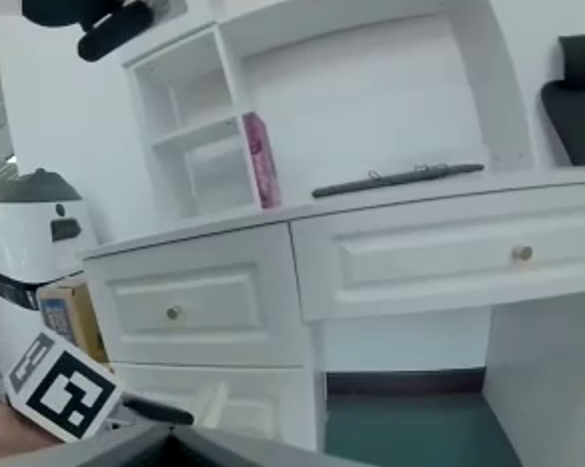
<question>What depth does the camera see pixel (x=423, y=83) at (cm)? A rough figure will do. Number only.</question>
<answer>100</answer>
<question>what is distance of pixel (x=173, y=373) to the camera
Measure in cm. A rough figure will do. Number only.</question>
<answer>49</answer>
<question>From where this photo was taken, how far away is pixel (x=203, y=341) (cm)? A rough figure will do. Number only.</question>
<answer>47</answer>
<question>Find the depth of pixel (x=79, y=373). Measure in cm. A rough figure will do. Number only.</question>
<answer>16</answer>
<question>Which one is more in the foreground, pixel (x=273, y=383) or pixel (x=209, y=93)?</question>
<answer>pixel (x=273, y=383)</answer>
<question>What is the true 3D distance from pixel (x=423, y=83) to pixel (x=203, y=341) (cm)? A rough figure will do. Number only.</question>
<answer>103</answer>
